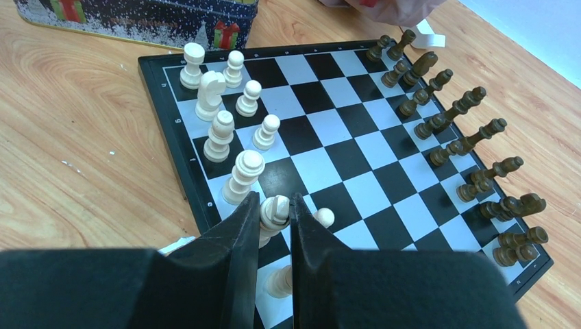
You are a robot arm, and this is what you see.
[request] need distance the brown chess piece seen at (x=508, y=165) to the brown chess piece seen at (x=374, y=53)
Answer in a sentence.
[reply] It's about 163 mm.
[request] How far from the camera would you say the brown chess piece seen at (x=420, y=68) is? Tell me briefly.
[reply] Looks like 298 mm.
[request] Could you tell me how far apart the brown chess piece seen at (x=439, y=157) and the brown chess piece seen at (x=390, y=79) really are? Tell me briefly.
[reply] ~91 mm
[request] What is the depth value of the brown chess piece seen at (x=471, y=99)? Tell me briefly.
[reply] About 259 mm from the camera.
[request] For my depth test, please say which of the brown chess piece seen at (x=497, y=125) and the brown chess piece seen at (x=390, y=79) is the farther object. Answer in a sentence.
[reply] I'd go with the brown chess piece seen at (x=390, y=79).
